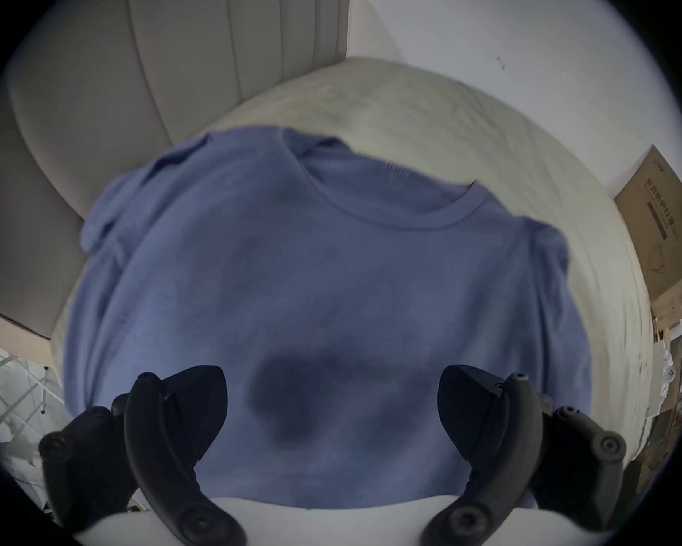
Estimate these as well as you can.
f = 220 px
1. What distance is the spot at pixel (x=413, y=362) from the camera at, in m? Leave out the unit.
0.117
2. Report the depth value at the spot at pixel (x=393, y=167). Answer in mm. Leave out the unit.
173
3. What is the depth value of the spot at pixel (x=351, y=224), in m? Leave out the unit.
0.145
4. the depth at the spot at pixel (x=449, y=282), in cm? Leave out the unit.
13.6
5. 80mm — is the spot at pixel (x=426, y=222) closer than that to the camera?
No.
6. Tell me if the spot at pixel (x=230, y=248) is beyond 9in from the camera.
No.
